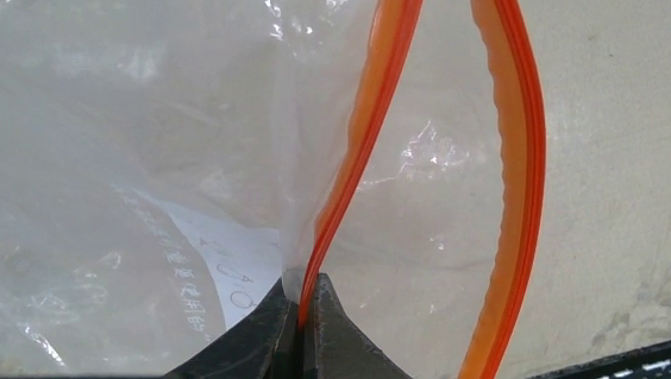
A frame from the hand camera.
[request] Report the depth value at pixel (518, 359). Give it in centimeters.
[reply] 32.6 cm
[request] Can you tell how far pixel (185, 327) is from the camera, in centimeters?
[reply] 30.1 cm
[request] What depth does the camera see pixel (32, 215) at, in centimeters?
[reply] 26.9 cm
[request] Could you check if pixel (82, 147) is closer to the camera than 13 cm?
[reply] no
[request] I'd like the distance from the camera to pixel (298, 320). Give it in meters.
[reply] 0.107 m
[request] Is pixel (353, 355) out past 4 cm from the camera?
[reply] yes
